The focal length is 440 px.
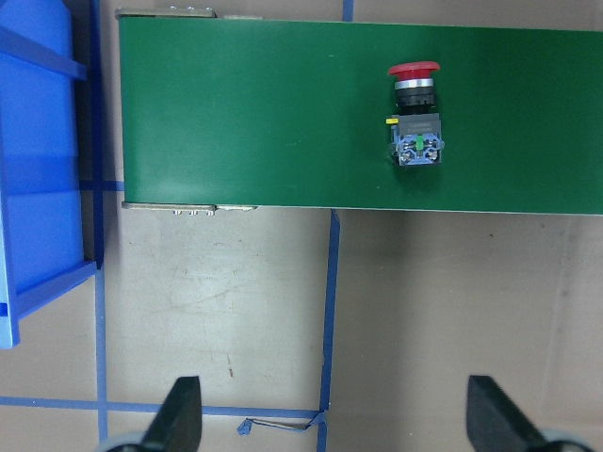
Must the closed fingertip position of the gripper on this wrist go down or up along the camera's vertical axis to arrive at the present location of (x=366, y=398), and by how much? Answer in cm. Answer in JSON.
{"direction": "down", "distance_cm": 12.8}

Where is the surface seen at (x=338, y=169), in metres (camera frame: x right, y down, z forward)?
(0.029, -0.049, 0.370)

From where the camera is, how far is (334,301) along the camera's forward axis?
1.502ft

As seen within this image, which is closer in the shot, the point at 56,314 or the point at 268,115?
the point at 268,115

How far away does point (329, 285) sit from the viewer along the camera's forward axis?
0.46 m

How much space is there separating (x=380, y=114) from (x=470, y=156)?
8.5 cm

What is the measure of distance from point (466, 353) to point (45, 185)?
0.44 m

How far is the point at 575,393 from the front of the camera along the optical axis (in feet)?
1.56

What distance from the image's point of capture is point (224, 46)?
354mm

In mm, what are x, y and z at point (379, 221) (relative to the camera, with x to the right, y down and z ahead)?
(77, -6, 446)

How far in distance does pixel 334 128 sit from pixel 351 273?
0.524 feet

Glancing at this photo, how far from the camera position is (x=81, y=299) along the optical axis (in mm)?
454

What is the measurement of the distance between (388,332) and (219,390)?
0.631ft

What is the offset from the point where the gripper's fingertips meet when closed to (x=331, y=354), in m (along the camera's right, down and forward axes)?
(0.017, 0.078, 0.306)

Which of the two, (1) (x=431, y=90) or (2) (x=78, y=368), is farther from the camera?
(2) (x=78, y=368)

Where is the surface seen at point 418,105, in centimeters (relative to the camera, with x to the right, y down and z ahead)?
(9.1, -9.7, 34.6)

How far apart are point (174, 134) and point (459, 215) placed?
11.25 inches

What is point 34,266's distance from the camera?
0.35m

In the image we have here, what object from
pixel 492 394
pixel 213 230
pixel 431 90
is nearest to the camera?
pixel 492 394

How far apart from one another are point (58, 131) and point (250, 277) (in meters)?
0.22

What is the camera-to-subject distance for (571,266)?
45.6 centimetres

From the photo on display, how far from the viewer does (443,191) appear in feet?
1.22

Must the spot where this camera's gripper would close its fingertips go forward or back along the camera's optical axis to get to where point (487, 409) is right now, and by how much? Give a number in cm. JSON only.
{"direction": "back", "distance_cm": 3.1}

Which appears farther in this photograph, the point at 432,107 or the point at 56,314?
the point at 56,314

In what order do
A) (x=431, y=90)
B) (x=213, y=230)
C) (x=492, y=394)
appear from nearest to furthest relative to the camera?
(x=492, y=394) < (x=431, y=90) < (x=213, y=230)

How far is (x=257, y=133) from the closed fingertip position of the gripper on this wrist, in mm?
251

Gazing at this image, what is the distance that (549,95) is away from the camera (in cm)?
36.4
